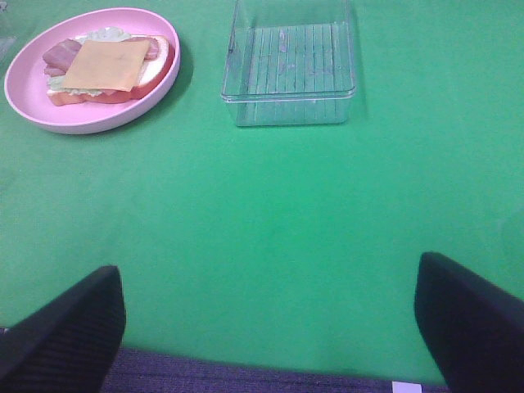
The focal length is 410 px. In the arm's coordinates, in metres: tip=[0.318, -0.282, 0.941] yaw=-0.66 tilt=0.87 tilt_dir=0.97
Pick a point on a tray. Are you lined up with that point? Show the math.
Tray: at (288, 99)
Where the gripper would land if it went straight down: (273, 361)
Offset right in the picture ~ 0.018 m
Offset up in the picture ~ 0.234 m
Picture right, in the arm's axes = (cos(yaw), sin(yaw)) = (cos(-0.66), sin(-0.66)) = (0.790, -0.613)
Picture up, in the arm's axes = (-sin(yaw), cos(yaw)) = (0.613, 0.790)
Move = offset right * picture right + offset up * picture up = 0.018 * (0.790, -0.613) + 0.234 * (0.613, 0.790) = (0.158, 0.174) m
New position = tip + move = (0.318, -0.282) + (0.158, 0.174) = (0.476, -0.108) m
Length of the move = sqrt(0.158**2 + 0.174**2) = 0.235 m
Lined up (within 0.02 m)? 0.235 >= 0.02, so no
